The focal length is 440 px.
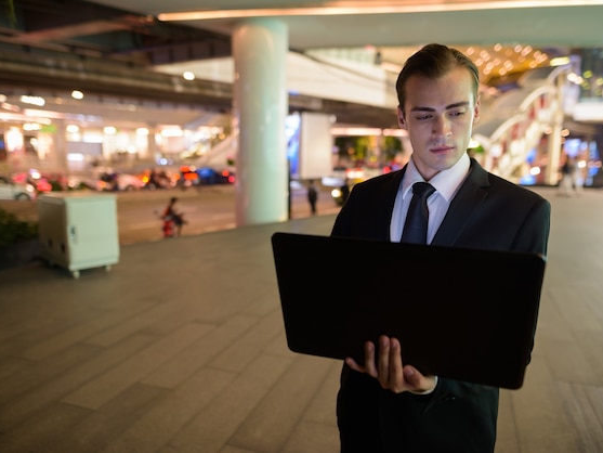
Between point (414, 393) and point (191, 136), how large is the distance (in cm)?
4070

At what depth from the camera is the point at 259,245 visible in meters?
8.14

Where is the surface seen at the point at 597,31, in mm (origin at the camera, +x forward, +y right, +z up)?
(10042, 6741, 4433)

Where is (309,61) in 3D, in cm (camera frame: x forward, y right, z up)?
(1800, 31, 677)

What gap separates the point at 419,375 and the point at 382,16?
31.5 ft

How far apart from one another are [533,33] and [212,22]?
7.44 m

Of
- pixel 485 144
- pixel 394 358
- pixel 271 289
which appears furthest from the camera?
pixel 485 144

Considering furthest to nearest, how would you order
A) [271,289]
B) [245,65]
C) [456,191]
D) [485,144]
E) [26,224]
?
1. [485,144]
2. [245,65]
3. [26,224]
4. [271,289]
5. [456,191]

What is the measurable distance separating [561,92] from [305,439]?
35452 mm

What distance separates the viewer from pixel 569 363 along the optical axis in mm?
3506

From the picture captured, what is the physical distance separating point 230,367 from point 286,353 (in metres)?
0.50

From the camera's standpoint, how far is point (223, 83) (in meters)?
19.8

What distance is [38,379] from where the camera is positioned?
10.6ft

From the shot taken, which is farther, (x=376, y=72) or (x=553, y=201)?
(x=376, y=72)

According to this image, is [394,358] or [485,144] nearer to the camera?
[394,358]

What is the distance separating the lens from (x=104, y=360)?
3550mm

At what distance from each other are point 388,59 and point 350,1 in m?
18.0

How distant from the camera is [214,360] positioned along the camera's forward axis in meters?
3.55

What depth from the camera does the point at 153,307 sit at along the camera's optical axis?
480cm

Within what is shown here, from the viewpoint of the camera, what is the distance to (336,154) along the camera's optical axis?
4539 centimetres

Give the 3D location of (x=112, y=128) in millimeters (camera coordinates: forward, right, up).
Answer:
(36939, -15973, 8256)

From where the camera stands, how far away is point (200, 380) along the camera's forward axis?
3222 mm

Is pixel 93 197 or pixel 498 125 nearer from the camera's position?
pixel 93 197
